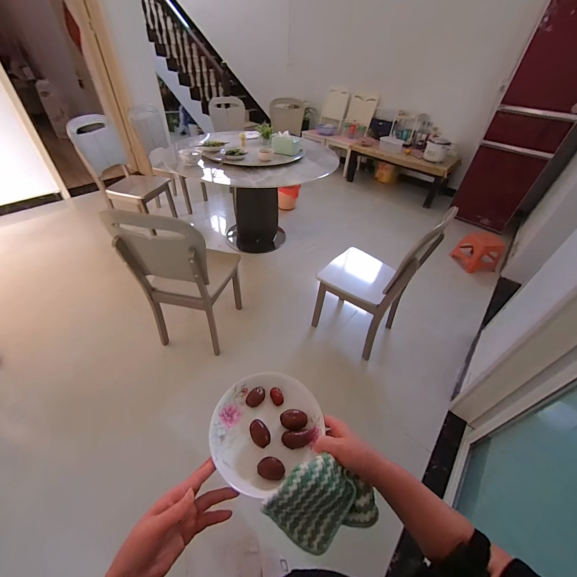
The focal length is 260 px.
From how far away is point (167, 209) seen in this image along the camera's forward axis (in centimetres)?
260.1

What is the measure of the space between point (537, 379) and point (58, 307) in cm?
265.8

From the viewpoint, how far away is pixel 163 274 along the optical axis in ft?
3.736

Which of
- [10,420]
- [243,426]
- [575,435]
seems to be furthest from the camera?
[10,420]

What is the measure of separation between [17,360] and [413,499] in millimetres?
2063

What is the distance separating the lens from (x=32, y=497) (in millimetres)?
1144

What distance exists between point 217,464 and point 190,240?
0.813 metres

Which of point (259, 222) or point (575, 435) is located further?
point (259, 222)

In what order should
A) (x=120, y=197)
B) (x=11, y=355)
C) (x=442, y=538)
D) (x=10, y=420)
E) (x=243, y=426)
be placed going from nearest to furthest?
(x=442, y=538), (x=243, y=426), (x=10, y=420), (x=11, y=355), (x=120, y=197)

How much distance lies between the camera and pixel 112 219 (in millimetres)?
1010

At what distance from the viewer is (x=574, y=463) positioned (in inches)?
45.12

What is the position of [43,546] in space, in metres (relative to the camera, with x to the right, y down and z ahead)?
(-0.974, 1.024, 1.047)

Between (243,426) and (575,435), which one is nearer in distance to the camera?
(243,426)

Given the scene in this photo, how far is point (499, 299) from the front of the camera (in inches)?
76.32

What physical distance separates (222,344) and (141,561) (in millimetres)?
1339

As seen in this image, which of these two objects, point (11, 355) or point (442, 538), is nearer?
point (442, 538)

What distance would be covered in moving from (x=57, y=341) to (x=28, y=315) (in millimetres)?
240

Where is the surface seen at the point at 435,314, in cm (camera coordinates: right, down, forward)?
(106.6, 18.7, 190.9)

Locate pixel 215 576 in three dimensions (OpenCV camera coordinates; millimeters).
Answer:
(-245, 968, 886)

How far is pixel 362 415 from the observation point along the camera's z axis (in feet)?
4.163

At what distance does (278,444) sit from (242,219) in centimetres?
193.1

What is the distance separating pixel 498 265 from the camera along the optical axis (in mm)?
2275

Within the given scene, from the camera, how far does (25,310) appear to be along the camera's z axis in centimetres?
165.8
